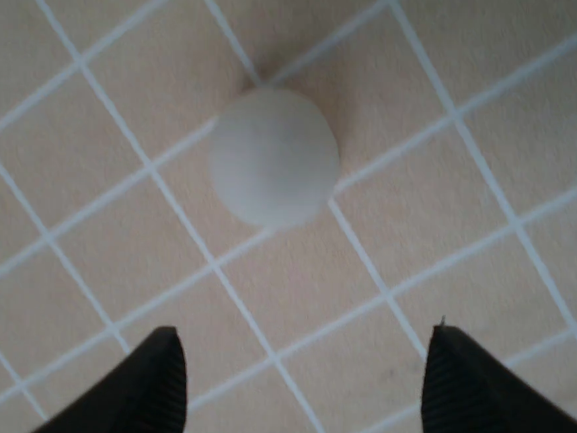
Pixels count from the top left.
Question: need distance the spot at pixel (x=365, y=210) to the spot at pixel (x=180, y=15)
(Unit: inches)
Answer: 3.4 in

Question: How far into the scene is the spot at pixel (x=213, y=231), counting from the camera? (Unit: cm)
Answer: 20.8 cm

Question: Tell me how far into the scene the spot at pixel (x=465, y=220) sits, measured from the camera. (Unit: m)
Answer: 0.195 m

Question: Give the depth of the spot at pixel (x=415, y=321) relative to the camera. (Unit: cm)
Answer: 20.5 cm

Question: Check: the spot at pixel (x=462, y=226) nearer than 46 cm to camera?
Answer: yes

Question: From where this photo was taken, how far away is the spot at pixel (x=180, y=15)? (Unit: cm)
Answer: 19.1 cm

